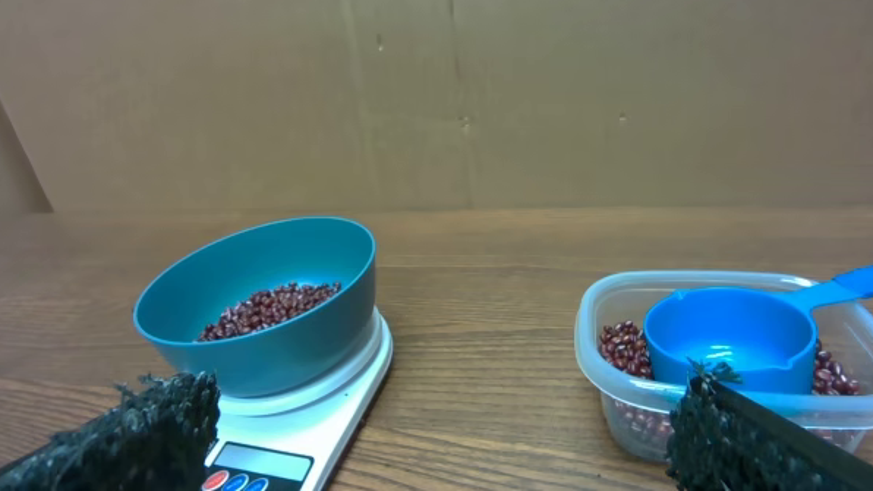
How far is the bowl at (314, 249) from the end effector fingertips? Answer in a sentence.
The separation between the fingertips and the bowl at (314, 249) measures 347 mm.
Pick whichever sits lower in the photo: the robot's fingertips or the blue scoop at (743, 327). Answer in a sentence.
In the photo, the robot's fingertips appear lower than the blue scoop at (743, 327).
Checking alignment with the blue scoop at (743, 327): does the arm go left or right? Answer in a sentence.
Relative to the gripper, the blue scoop at (743, 327) is on the right.
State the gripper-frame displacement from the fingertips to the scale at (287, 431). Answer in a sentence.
Along the gripper's own axes, the scale at (287, 431) is offset from the fingertips by 107 mm left, 179 mm down and 151 mm forward.
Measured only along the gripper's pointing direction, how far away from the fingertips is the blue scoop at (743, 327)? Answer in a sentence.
Looking down the gripper's axis, the fingertips are behind the blue scoop at (743, 327) by 176 mm.
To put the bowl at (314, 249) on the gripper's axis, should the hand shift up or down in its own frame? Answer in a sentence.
In the gripper's frame, the vertical direction toward the bowl at (314, 249) is down.
